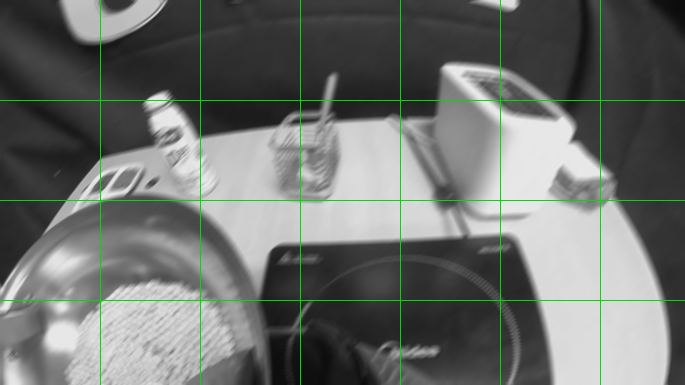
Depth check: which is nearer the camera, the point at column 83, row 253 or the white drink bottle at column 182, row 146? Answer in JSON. {"value": "point at column 83, row 253"}
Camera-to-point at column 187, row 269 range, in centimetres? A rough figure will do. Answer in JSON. {"value_cm": 19}
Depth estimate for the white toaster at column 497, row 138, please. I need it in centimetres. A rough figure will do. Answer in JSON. {"value_cm": 30}
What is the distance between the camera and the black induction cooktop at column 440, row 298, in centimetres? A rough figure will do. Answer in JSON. {"value_cm": 25}
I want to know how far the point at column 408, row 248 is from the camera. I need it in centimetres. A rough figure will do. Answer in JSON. {"value_cm": 30}
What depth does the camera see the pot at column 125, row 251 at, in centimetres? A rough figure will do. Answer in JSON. {"value_cm": 19}
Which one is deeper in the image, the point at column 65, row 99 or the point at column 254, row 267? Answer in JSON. {"value": "point at column 65, row 99"}
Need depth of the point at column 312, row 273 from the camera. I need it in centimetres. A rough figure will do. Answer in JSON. {"value_cm": 29}
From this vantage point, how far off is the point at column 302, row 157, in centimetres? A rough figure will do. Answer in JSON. {"value_cm": 40}
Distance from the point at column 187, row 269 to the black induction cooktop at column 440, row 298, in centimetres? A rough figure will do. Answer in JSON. {"value_cm": 22}
